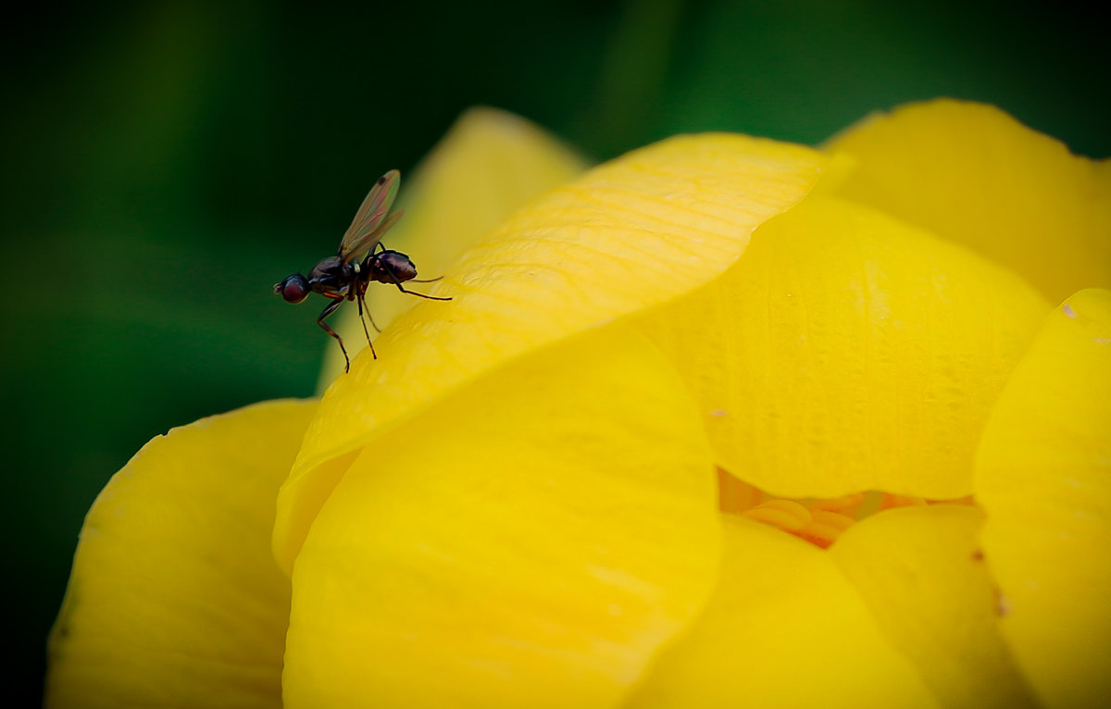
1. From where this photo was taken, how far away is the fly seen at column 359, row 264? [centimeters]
about 4.6 cm
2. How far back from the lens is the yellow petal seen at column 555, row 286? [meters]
about 0.035 m
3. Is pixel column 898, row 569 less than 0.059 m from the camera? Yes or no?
yes
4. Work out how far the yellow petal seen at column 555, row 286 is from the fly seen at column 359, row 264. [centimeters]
about 1.2 cm
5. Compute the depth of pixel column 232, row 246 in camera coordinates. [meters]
about 0.061 m
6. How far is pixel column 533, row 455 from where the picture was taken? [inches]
about 1.4 in
